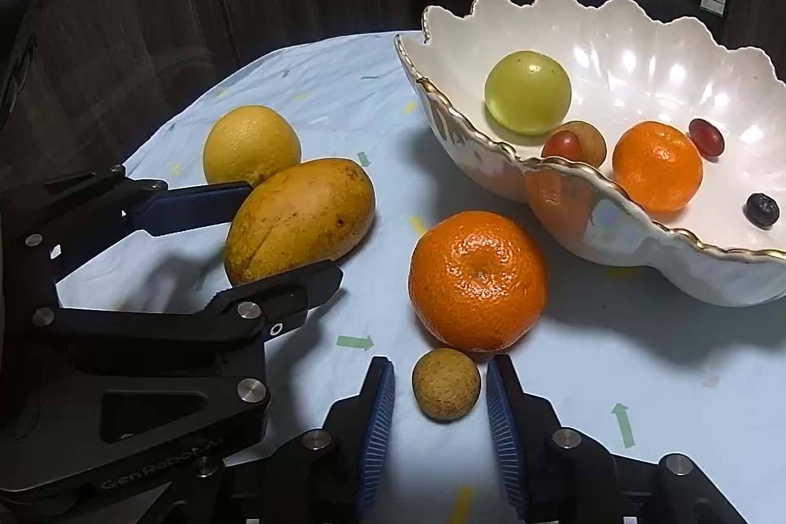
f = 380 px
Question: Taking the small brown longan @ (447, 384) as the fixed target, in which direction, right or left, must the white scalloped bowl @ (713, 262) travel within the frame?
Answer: left

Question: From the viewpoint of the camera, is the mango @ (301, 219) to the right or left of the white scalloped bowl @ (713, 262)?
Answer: left

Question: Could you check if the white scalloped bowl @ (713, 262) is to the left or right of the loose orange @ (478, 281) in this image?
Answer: right

